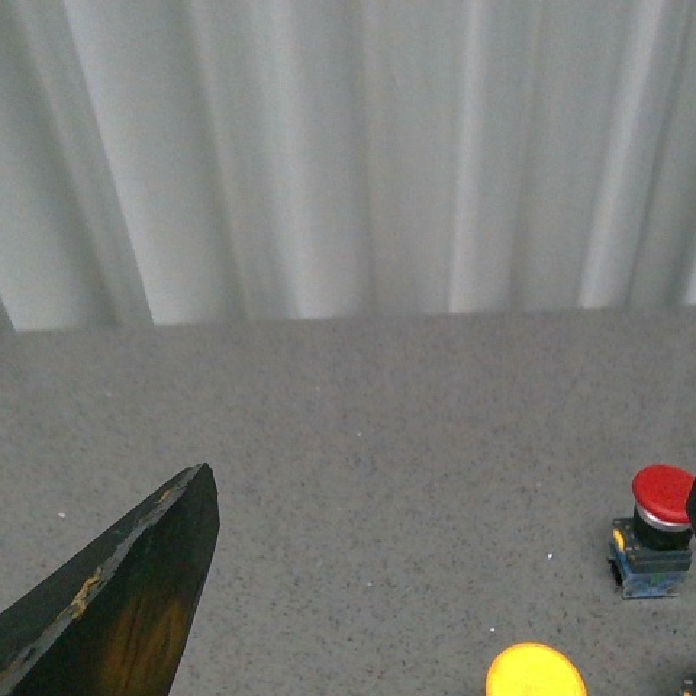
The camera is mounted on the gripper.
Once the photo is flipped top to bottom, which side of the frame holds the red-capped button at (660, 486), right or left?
right
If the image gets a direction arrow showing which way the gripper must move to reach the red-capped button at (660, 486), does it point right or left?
right
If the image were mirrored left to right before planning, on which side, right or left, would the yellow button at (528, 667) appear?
left
